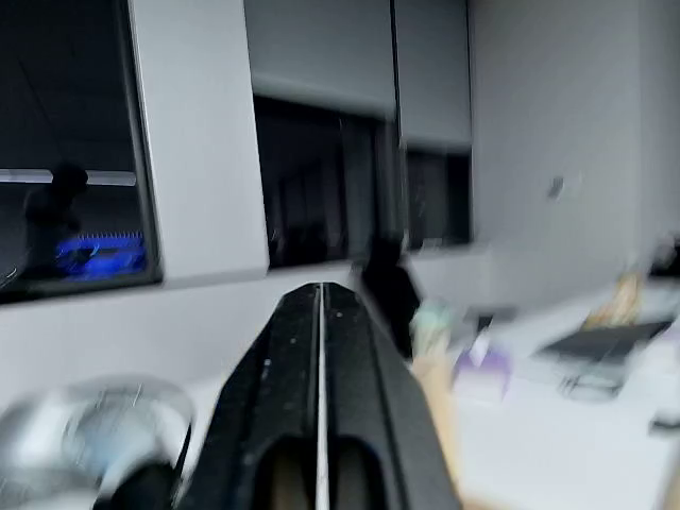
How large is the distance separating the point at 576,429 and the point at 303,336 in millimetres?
591

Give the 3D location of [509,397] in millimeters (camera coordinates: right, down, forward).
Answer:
(316, 226, 586)

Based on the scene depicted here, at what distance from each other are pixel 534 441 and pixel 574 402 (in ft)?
0.49

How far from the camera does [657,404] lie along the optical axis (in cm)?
51.2

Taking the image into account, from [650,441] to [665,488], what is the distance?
98 mm

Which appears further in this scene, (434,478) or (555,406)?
(555,406)

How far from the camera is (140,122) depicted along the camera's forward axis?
3.757 ft

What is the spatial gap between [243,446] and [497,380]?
67.9cm

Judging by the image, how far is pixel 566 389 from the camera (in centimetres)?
59.5

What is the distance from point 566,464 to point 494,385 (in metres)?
0.21

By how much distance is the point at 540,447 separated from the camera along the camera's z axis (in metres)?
0.45

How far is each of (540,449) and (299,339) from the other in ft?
1.73

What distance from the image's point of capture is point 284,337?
0.07 meters

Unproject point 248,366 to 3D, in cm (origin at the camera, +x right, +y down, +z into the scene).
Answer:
(-1.7, 1.9, 6.5)

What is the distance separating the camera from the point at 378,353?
0.216 ft

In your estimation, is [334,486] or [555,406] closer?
[334,486]

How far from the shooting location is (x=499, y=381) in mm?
618

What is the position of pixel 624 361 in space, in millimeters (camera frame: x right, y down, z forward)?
(609, 186, 677)

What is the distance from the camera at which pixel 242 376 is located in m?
0.06

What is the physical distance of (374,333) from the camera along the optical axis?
0.07m
